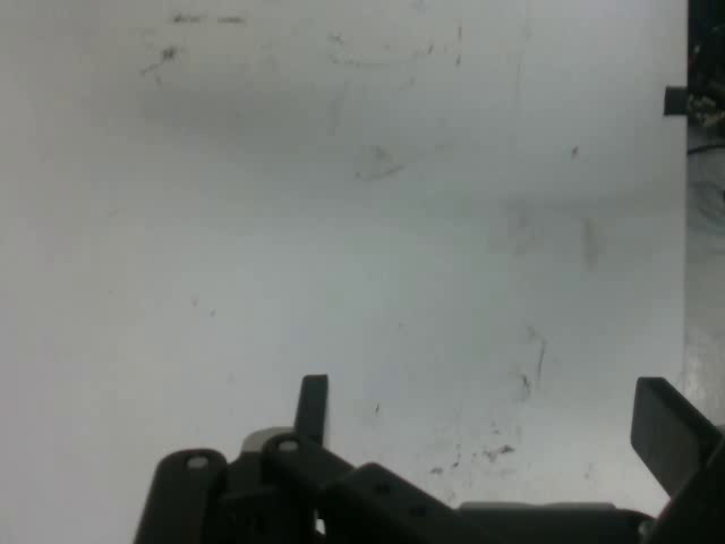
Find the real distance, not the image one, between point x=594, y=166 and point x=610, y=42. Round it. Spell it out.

seven centimetres

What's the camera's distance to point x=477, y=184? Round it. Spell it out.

forty-four centimetres

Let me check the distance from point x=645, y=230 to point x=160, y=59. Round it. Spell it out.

thirty-three centimetres

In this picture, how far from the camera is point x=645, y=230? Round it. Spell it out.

forty-three centimetres

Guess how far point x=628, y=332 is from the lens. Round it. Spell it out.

forty-four centimetres

